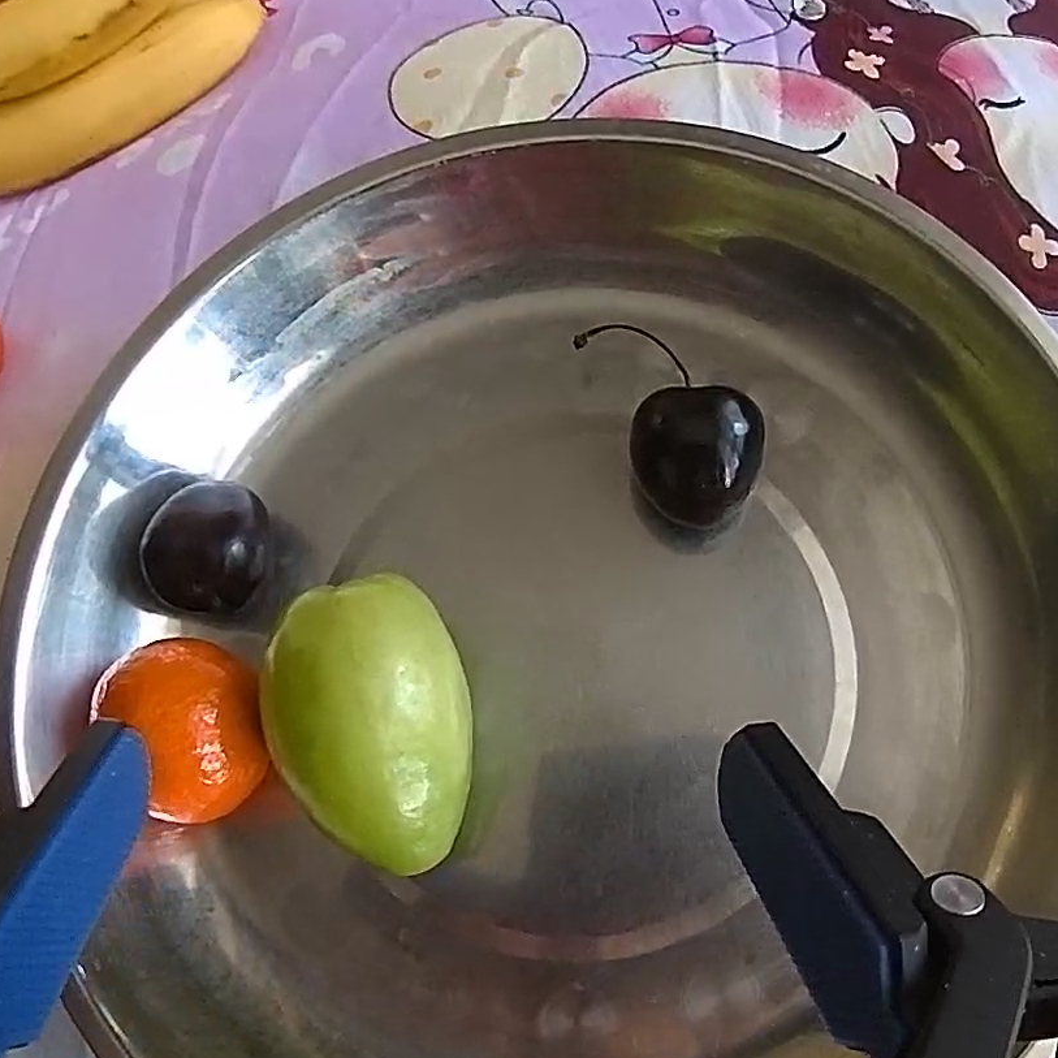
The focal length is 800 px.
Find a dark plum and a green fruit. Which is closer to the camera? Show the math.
Dark plum: pixel (206, 553), depth ≈ 16.0 cm
Green fruit: pixel (365, 694), depth ≈ 12.8 cm
Comparison: 12.8 < 16.0
Closer to the camera: green fruit
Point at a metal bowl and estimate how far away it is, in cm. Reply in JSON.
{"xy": [560, 1046], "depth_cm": 12.7}
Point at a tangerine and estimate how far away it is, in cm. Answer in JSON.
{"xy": [191, 700], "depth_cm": 14.1}
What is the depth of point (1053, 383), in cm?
11.8
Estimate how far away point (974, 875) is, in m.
0.115
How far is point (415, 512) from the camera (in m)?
0.175
